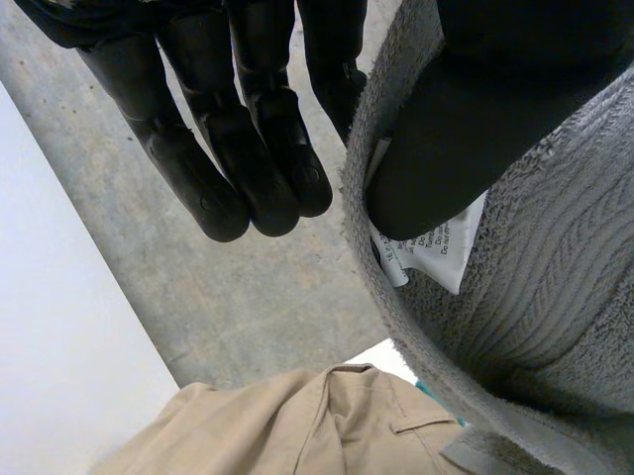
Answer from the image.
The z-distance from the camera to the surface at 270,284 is 24in.
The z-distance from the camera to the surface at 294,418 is 13in.
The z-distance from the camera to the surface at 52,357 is 16in.
